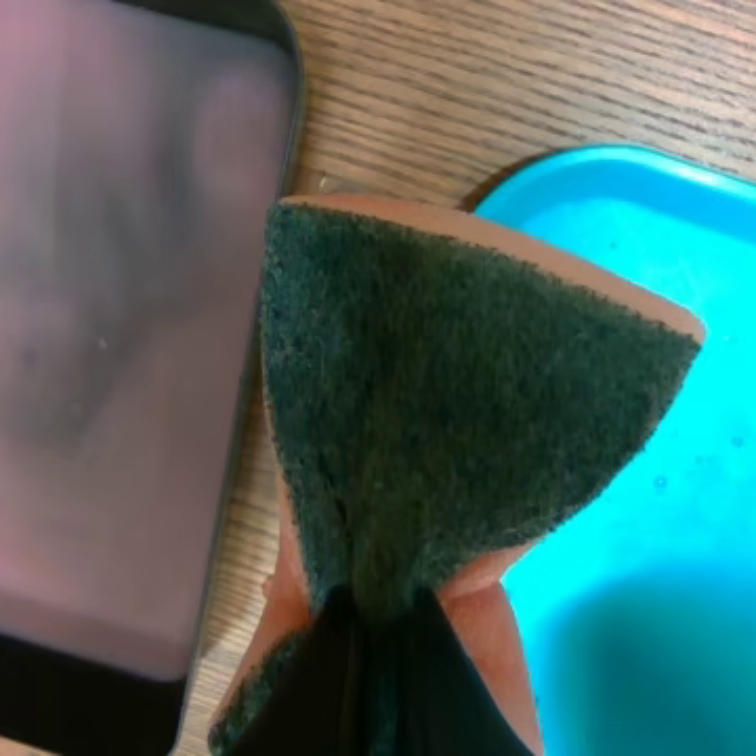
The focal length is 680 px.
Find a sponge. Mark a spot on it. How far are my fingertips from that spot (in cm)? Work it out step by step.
Where the fingertips would meet: at (372, 621), depth ≈ 9.5 cm
Sponge: at (475, 366), depth ≈ 8.8 cm
Forward = object depth - fingertip depth = 8.8 - 9.5 = -0.7 cm
Right of the fingertips ≈ 1.3 cm
Down from the fingertips ≈ -3.5 cm
Total distance = sqrt(forward^2 + right^2 + down^2) = sqrt((-0.7)^2 + 1.3^2 + (-3.5)^2) = 3.8 cm
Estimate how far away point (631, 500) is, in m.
0.239
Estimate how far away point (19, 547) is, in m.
0.279
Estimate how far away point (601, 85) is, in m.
0.208
